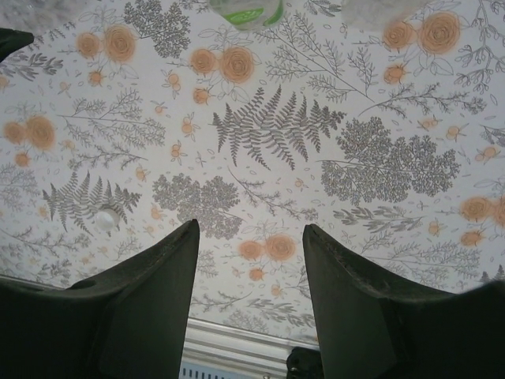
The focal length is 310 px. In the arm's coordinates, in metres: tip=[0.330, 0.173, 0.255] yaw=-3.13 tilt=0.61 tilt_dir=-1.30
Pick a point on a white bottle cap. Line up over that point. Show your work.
White bottle cap: pixel (106, 217)
Going straight down, the gripper lands at: (287, 149)
Offset right in the image ≈ -0.250 m
Offset up in the image ≈ -0.103 m
Image right, in the arm's axes = (cos(yaw), sin(yaw)) = (cos(-3.13), sin(-3.13)) = (-1.000, -0.012)
Image up, in the arm's axes = (-sin(yaw), cos(yaw)) = (0.012, -1.000)
Move = offset right · image right + offset up · image up = -0.250 · (-1.000, -0.012) + (-0.103) · (0.012, -1.000) = (0.249, 0.106) m
New position = tip + move = (0.330, 0.173) + (0.249, 0.106) = (0.579, 0.279) m
Length of the move = √(0.249² + 0.106²) = 0.271 m
Lined up before moving (within 0.02 m)? 0.271 ≥ 0.02, so no
